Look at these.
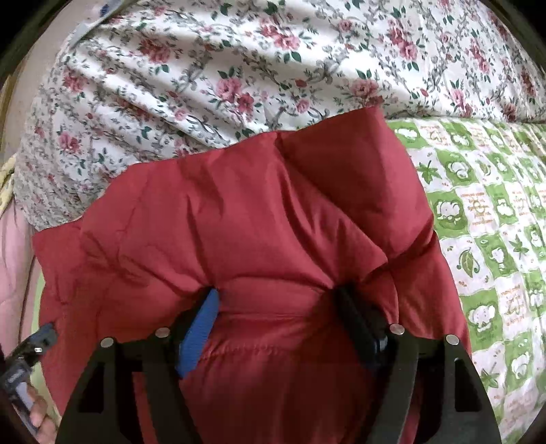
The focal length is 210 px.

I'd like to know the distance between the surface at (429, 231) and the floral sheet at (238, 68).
22.4 cm.
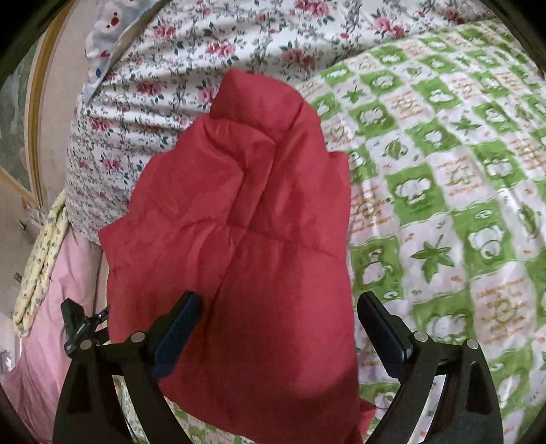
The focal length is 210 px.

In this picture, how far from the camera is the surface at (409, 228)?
12.0 cm.
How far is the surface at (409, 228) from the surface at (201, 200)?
15.0 cm.
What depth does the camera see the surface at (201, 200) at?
15.0 cm.
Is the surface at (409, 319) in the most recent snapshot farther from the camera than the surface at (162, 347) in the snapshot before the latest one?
Yep.
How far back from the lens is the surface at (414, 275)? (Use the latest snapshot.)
10.7 cm.
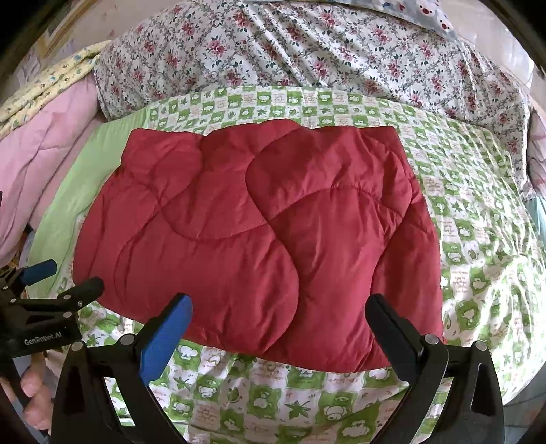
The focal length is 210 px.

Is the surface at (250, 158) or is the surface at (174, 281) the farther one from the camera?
The surface at (250, 158).
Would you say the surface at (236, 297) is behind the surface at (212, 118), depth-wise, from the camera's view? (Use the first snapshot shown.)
Nope.
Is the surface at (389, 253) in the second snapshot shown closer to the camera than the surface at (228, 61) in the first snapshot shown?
Yep.
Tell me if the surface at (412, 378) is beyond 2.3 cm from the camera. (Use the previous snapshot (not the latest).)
Yep.
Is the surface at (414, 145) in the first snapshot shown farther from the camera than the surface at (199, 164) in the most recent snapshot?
Nope.
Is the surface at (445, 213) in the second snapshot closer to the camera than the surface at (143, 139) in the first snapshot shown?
Yep.
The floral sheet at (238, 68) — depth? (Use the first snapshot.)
16.7 cm.
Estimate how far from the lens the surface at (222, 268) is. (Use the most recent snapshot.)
16.8 cm.
